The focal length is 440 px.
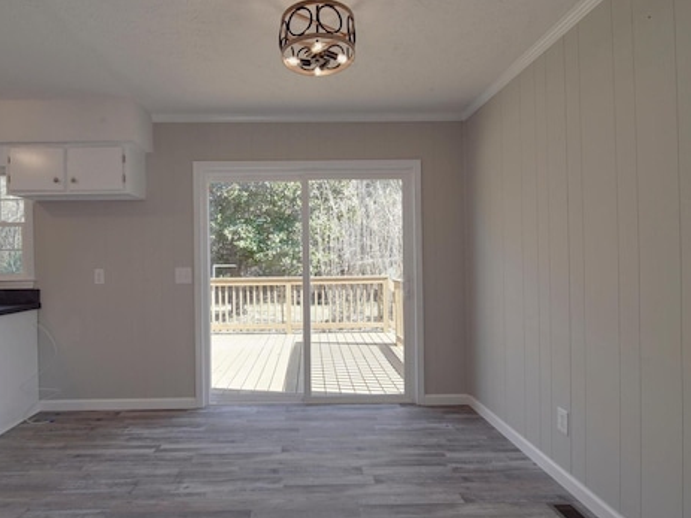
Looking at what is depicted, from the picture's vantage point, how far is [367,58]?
2.72 metres

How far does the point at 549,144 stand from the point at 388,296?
71.2 inches

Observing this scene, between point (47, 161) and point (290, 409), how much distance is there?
2.68m

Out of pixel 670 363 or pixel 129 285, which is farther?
pixel 129 285

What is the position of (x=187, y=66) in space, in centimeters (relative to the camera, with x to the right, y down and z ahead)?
(-100, -120, 270)

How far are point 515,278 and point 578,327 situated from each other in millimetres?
686

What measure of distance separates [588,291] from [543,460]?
1072mm

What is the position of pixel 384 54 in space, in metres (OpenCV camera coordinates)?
(0.22, -1.22, 2.68)

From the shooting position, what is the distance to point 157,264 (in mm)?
3573

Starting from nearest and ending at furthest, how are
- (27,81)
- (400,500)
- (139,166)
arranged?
(400,500) → (27,81) → (139,166)

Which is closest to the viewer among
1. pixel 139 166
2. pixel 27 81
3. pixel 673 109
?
pixel 673 109

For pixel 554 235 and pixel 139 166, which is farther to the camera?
pixel 139 166

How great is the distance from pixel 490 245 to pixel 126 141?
9.23 feet

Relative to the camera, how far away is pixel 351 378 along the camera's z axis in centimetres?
393

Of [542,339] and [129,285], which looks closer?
[542,339]

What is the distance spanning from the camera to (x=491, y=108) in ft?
10.9

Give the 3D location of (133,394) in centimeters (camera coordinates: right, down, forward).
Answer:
(-177, 113, 354)

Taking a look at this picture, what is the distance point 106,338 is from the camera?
351 centimetres

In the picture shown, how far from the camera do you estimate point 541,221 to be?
105 inches

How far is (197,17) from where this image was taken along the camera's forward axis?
2152 mm

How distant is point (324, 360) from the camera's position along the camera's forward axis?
383 cm

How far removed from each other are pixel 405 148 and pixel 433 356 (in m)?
1.77

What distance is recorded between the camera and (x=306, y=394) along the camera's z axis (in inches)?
148
